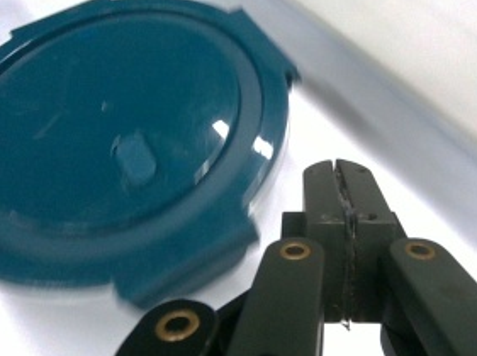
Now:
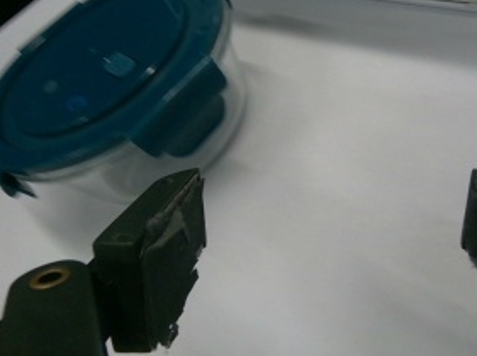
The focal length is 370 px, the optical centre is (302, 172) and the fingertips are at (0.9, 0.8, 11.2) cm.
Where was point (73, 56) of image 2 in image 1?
[78, 98]
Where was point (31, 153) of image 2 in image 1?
out of view
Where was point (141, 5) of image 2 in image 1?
[185, 58]
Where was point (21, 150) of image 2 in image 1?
out of view
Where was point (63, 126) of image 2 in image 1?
[40, 222]
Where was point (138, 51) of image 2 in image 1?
[164, 147]
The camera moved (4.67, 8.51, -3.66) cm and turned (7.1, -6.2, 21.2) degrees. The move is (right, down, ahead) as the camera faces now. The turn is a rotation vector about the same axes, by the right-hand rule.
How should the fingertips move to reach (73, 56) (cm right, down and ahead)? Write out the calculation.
In image 1: (78, 98)
Lens distortion: small
With the camera's turn undone = (78, 98) rotated by (-7.1, 6.2, -21.2) degrees = (127, 220)
Parallax in y = 220 - 56 = 164 px
Pixels from centre = 220 - 172 = 48 px
Depth = (focal length * move down - pixels from centre * move ahead) / parallax = (370 * 8.51 - 48 * (-3.66)) / 164 = (3148.7 - (-175.68)) / 164 = 3324.38 / 164 = 20.3 cm
Right of the camera = (x - centre x) * depth / focal length = (73 - 302) * 20.3 / 370 = -12.6 cm
Down from the camera = (y - centre y) * depth / focal length = (56 - 172) * 20.3 / 370 = -6.4 cm
Offset = (right, down, depth) - fingertips = (-12.6, -6.4, 20.3) - (0.9, 0.8, 11.2) = (-13.5, -7.2, 9.1) cm
Is that point where the fingertips would close? no
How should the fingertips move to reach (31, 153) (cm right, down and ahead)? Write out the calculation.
In image 1: out of view, so can't triangulate
Depth by eye: about 16.4 cm
Right of the camera: about -12.2 cm
Down from the camera: about -0.8 cm
Offset = (right, down, depth) - fingertips = (-12.2, -0.8, 16.4) - (0.9, 0.8, 11.2) = (-13.1, -1.6, 5.2) cm
Is that point where the fingertips would close? no
